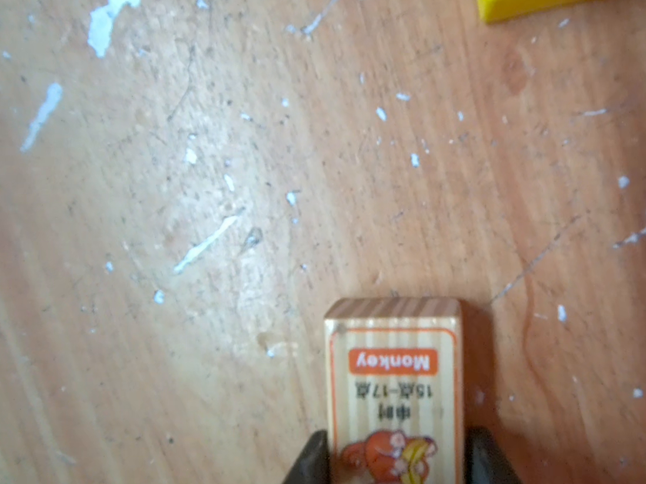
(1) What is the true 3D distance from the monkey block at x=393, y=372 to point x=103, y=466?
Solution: around 3.7 inches
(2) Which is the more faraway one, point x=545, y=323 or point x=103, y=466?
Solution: point x=103, y=466
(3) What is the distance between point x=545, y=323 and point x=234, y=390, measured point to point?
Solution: around 3.2 inches
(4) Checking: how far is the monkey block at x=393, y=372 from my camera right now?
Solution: around 3.2 inches
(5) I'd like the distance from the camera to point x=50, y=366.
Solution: around 5.0 inches
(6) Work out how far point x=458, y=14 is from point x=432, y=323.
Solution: around 2.5 inches
